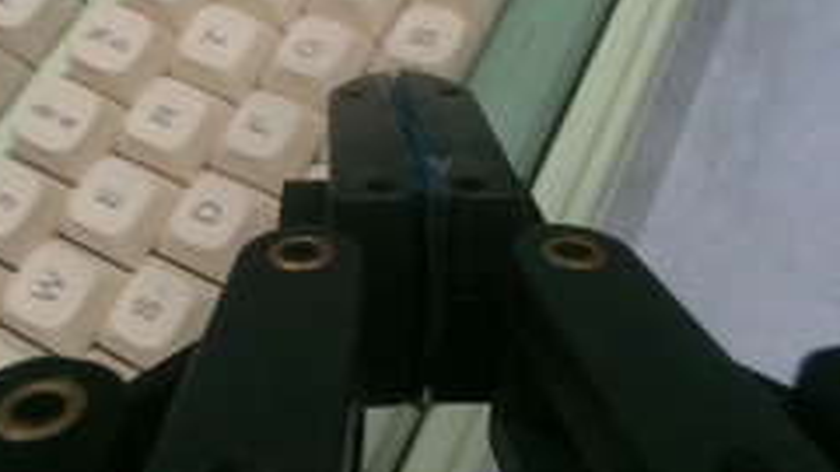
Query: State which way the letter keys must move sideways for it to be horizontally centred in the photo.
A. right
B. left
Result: A
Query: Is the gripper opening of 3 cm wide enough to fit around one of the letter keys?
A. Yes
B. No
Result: A
